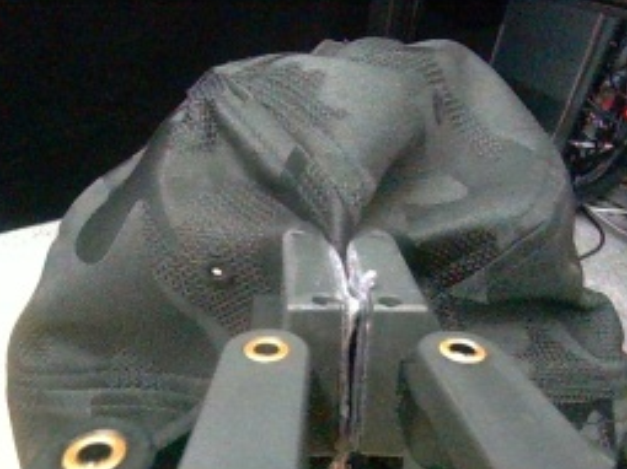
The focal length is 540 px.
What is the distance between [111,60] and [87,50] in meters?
0.054

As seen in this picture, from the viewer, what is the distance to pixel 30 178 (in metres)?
1.081

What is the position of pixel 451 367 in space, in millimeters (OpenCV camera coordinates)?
(18, 18, 72)

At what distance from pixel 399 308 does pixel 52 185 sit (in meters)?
1.197

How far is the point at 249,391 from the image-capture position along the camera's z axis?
6.6cm

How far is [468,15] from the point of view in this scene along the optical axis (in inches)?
54.83

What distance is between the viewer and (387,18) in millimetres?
1346

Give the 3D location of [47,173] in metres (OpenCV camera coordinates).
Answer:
(-0.565, -0.131, 1.101)

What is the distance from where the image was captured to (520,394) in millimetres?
67

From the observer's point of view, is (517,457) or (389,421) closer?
(517,457)

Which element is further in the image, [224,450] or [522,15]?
[522,15]

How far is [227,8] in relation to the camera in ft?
3.746

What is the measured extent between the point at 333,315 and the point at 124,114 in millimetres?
1162

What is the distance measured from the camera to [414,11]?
1.381 metres

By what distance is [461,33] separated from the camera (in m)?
1.428

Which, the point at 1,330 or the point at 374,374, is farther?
the point at 1,330

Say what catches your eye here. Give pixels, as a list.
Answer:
- mesh fabric (323,158)

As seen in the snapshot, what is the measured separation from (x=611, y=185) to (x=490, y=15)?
949 mm
